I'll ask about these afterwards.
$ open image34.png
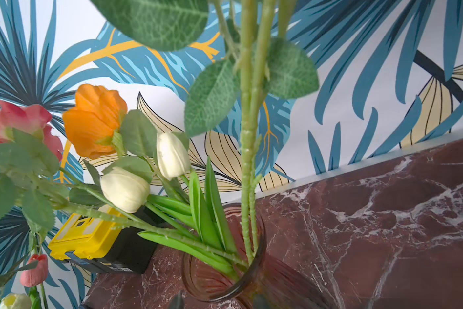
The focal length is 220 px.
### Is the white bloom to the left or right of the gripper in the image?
left

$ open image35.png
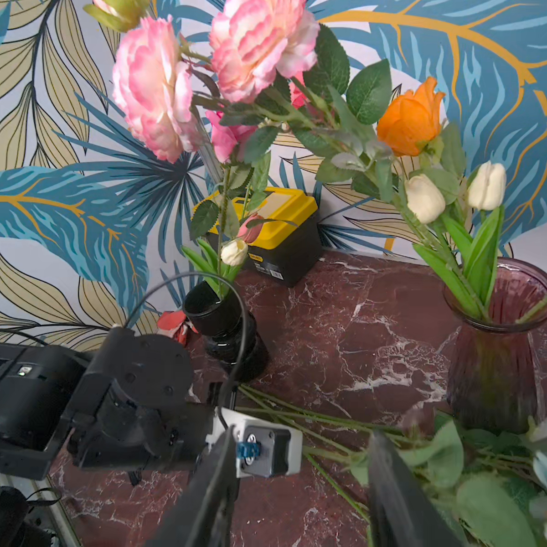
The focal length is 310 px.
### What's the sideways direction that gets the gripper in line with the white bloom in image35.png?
right

